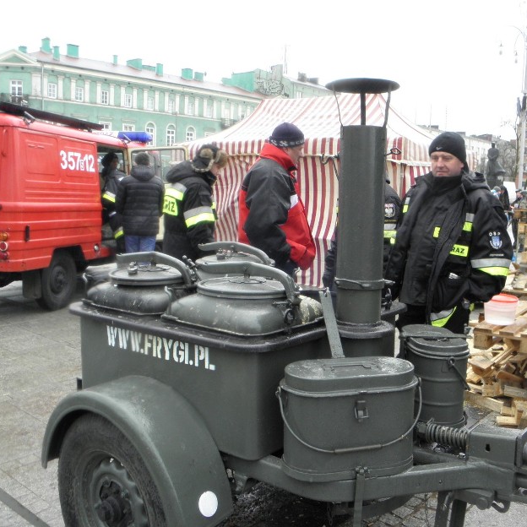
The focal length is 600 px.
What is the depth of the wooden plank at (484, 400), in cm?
481.2
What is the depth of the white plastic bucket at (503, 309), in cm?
482.0
